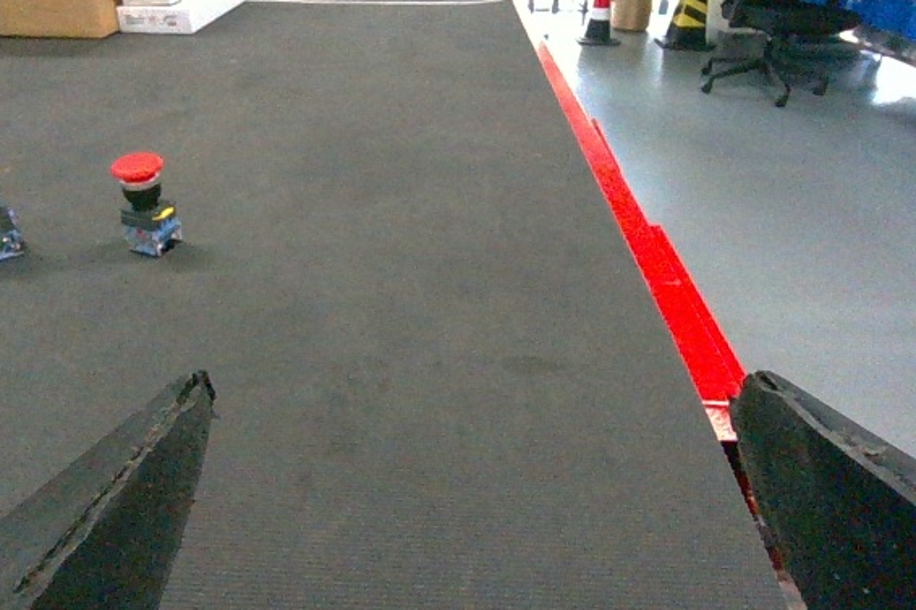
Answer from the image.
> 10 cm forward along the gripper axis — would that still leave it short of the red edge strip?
Yes
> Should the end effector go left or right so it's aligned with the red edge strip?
Right, judging by the image.
